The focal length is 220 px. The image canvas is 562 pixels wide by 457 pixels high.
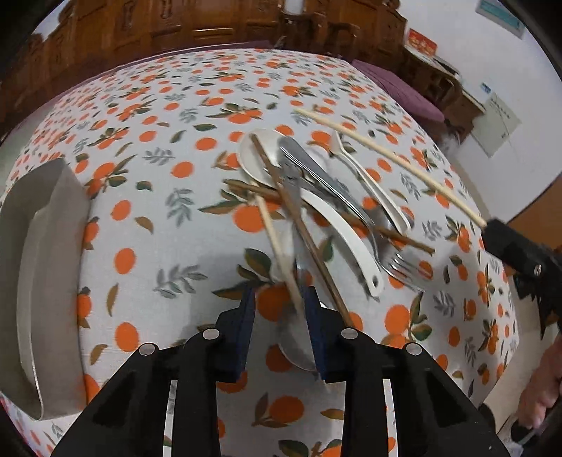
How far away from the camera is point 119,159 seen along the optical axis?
17.3 centimetres

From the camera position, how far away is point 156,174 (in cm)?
17.0

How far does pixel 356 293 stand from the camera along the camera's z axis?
0.15 metres

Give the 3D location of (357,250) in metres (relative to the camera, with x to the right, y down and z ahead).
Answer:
(0.054, 0.008, 0.145)

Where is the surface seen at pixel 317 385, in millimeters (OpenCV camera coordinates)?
(24, 96, 117)

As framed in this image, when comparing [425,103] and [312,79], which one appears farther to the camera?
[425,103]

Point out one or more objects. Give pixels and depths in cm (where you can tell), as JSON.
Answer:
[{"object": "metal spoon", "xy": [299, 348], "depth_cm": 12.3}, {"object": "grey tray", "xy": [46, 281]}, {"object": "fork", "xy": [387, 263], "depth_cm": 16.6}, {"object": "white ceramic spoon", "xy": [337, 229], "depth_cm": 14.8}, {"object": "pale chopstick", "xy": [278, 243], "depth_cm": 15.9}, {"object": "worktop", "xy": [169, 116], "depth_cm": 21.3}]

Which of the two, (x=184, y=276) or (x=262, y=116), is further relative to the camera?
(x=262, y=116)

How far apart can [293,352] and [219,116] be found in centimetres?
25.2

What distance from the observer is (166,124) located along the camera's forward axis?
0.20 m

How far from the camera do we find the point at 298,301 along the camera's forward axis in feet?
0.46

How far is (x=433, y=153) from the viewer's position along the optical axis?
282 mm

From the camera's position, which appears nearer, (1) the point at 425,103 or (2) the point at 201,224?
(2) the point at 201,224

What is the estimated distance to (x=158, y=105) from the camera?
0.22 metres

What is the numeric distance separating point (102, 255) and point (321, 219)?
0.609 ft

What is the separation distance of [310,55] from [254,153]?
0.51m

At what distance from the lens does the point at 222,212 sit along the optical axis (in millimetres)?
163
